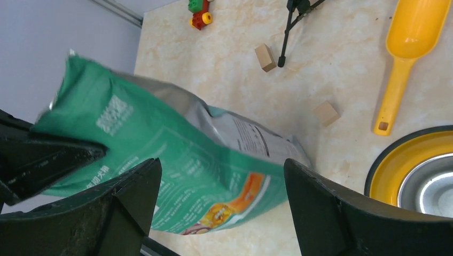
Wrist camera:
From the hand's current position, the yellow scoop is to the right.
In the pointing direction, the distance still to close between the jaws and the yellow scoop is nine inches.
